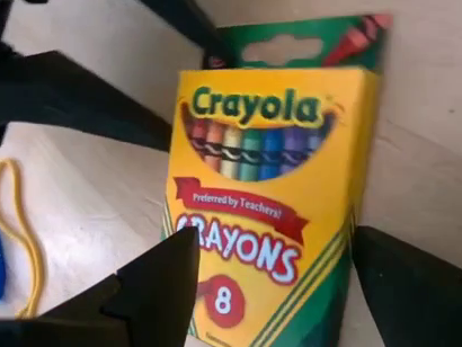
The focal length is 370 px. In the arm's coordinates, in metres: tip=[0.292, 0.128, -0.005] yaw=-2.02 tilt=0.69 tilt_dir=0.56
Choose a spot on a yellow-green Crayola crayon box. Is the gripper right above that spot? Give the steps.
Yellow-green Crayola crayon box: pixel (266, 206)
Where the gripper would land: (288, 241)
Offset right in the image ~ -0.007 m
Offset up in the image ~ 0.010 m
Image right, in the arm's axes = (cos(yaw), sin(yaw)) = (cos(-2.02), sin(-2.02)) = (-0.434, -0.901)
Image up, in the arm's axes = (-sin(yaw), cos(yaw)) = (0.901, -0.434)
Move = offset right * image right + offset up * image up = -0.007 * (-0.434, -0.901) + 0.010 * (0.901, -0.434) = (0.012, 0.002) m
New position = tip + move = (0.292, 0.128) + (0.012, 0.002) = (0.304, 0.130) m
Length of the move = sqrt(0.012**2 + 0.002**2) = 0.012 m
Lined up (within 0.02 m)? 0.012 < 0.02, so yes
